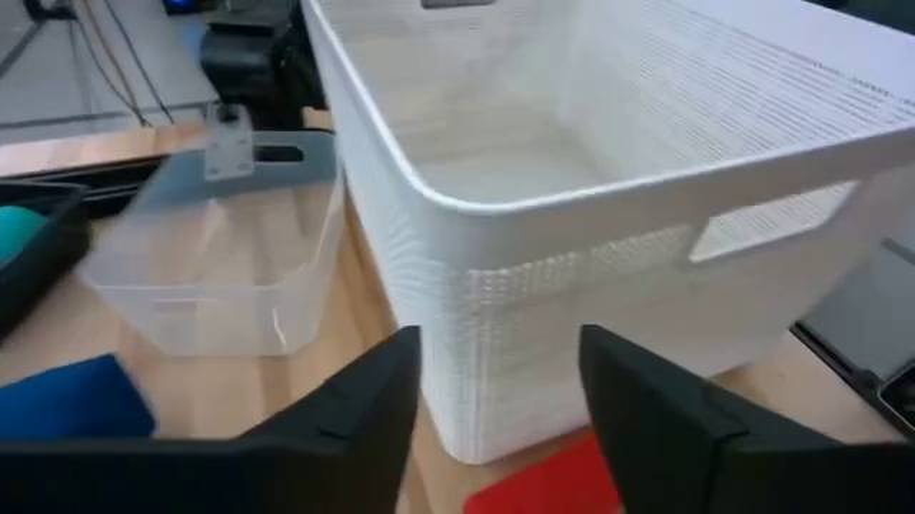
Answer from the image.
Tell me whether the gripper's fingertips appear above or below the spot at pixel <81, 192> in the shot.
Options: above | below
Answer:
below
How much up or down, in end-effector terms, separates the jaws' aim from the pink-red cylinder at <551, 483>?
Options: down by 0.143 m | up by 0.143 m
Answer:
down by 0.143 m
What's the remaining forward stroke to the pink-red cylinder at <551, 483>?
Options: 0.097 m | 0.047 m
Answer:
0.097 m
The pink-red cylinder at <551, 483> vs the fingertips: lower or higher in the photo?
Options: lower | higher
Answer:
lower
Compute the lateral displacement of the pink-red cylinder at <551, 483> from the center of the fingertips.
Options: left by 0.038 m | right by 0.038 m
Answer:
right by 0.038 m
